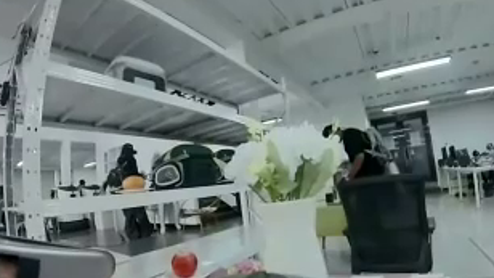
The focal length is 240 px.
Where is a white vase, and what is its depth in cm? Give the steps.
Pixel: (289, 249)
Opposite edges: (261, 243), (315, 235)
Apparent size = √((315 − 261)² + (243 − 235)²) = 55 px
True size ≈ 6.7 cm
Depth = focal length × true size / apparent size = 240 × 6.7 / 55 = 29.2 cm
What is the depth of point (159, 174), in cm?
122.4
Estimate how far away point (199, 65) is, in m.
1.547
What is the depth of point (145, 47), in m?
1.227
